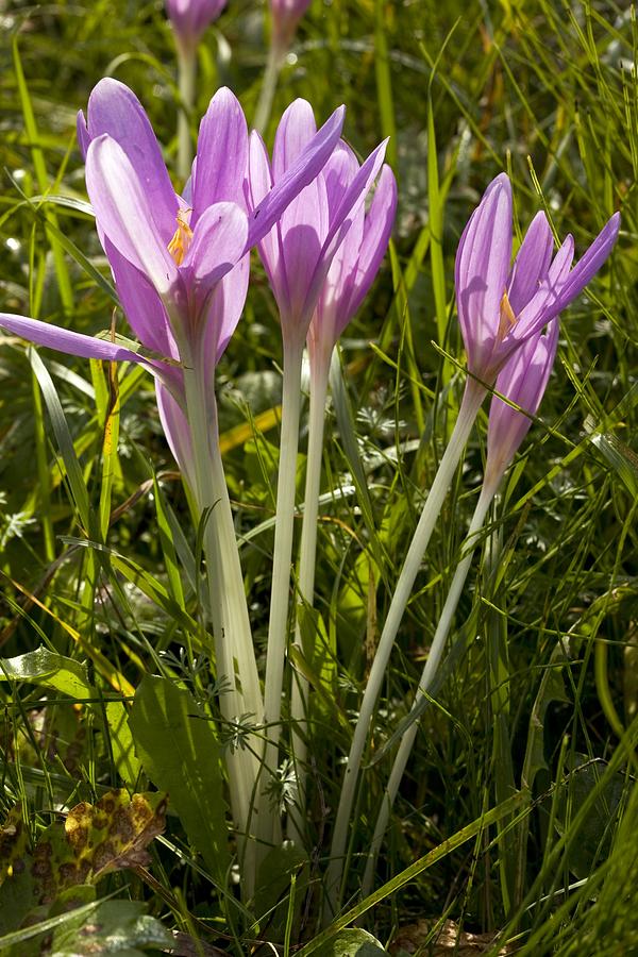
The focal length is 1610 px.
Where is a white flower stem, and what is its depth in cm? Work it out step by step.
Location: (223, 600)
Edge pixels: (189, 353), (249, 893)
Apparent size = √((249 - 189)² + (893 - 353)²) = 543 px
Actual size ≈ 13.4 cm
Depth = focal length × actual size / apparent size = 1610 × 13.4 / 543 = 39.7 cm
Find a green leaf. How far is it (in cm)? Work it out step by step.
Location: (184, 765)
Edge pixels: (148, 675), (224, 882)
Apparent size = √((224 - 148)² + (882 - 675)²) = 221 px
Actual size ≈ 5.4 cm
Depth = focal length × actual size / apparent size = 1610 × 5.4 / 221 = 39.3 cm
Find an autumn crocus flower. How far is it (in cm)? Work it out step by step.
Location: (491, 343)
Edge pixels: (326, 896), (539, 216)
Apparent size = √((539 - 326)² + (896 - 216)²) = 713 px
Actual size ≈ 17.2 cm
Depth = focal length × actual size / apparent size = 1610 × 17.2 / 713 = 38.8 cm
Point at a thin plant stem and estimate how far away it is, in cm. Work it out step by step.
Location: (391, 634)
Edge pixels: (323, 914), (468, 383)
Apparent size = √((468 - 323)² + (914 - 383)²) = 550 px
Actual size ≈ 13.6 cm
Depth = focal length × actual size / apparent size = 1610 × 13.6 / 550 = 39.8 cm
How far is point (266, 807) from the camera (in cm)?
41.4
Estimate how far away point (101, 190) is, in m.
0.35
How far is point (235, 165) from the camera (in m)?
0.37
